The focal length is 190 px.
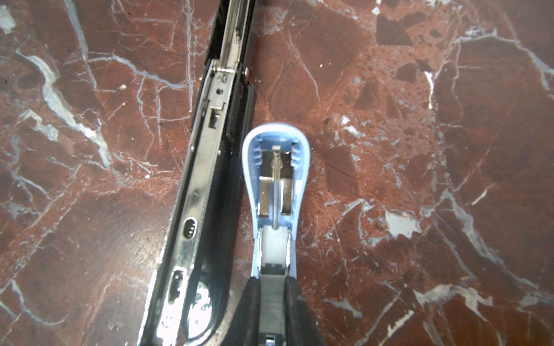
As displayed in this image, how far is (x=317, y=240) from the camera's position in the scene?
0.391 ft

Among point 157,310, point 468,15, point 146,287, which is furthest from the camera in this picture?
point 468,15

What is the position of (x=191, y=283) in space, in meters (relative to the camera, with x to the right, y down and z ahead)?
(-0.036, 0.047, 0.090)

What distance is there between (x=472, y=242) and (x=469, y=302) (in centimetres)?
3.1

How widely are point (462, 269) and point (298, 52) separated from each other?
168mm

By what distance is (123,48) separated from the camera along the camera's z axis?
0.151 m

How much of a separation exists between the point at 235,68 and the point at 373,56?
4.03 inches

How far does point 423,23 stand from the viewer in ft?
0.479

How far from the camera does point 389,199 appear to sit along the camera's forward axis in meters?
0.122

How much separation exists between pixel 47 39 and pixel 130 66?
0.075m

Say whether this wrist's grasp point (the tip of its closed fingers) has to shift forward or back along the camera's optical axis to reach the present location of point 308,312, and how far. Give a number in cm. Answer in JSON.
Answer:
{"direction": "back", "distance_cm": 2.4}

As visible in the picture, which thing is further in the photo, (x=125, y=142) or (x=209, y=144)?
(x=125, y=142)

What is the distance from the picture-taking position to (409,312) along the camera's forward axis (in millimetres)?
110

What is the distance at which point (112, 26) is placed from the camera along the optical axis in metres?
0.155

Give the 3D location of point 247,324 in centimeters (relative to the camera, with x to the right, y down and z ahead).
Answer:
(-0.7, 4.7, 6.5)

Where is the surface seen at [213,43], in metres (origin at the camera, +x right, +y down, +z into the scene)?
(-0.034, -0.074, 0.118)

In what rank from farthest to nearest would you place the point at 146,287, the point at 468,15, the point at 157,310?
the point at 468,15, the point at 146,287, the point at 157,310

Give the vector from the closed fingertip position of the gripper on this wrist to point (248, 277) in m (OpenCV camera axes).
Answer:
(-0.012, 0.007, 0.022)

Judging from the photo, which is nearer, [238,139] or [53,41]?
[238,139]

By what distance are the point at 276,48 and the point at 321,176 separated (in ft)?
0.314

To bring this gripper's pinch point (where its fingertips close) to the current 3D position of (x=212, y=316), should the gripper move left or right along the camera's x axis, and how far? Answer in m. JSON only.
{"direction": "left", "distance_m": 0.030}

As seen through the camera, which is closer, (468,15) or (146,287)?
(146,287)

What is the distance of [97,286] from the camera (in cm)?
11.9

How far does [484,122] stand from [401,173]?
0.067 metres

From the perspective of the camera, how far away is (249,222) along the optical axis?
123mm

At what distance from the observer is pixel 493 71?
137 mm

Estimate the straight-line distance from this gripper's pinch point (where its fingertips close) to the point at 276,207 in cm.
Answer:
3.5
